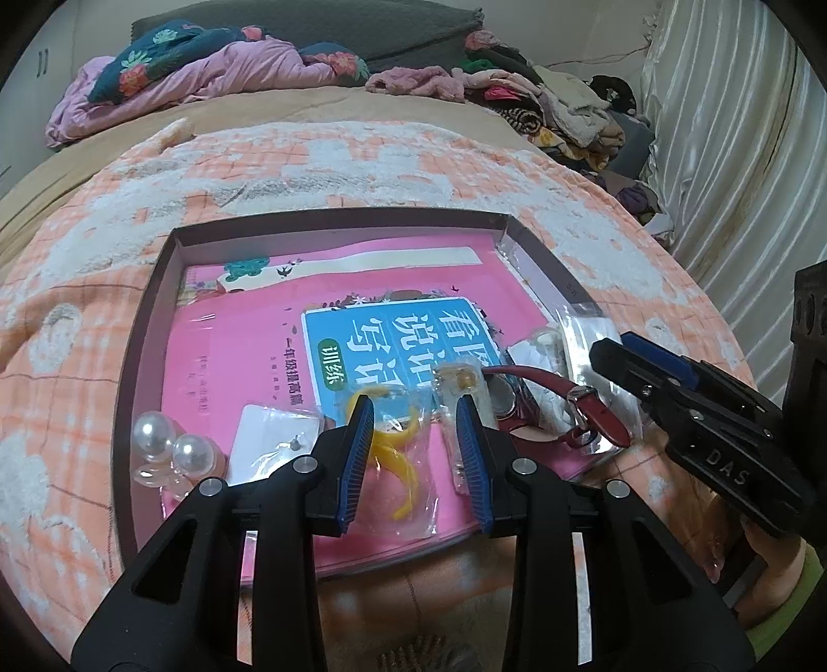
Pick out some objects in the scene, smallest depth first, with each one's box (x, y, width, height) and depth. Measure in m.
1. red strap wristwatch: [482, 365, 149, 83]; 0.110 m
2. clear plastic packet: [337, 384, 101, 157]; 0.126 m
3. clear plastic packet: [226, 404, 98, 81]; 0.132 m
4. yellow plastic hair clip: [346, 385, 74, 135]; 0.138 m
5. clear plastic packet: [433, 358, 65, 137]; 0.163 m
6. pink book: [162, 234, 433, 341]; 0.172 m
7. clear plastic packet: [556, 304, 86, 150]; 0.177 m
8. shallow box: [112, 208, 480, 367]; 0.182 m
9. clear plastic packet: [507, 324, 67, 111]; 0.183 m
10. pile of clothes: [366, 30, 259, 141]; 1.206 m

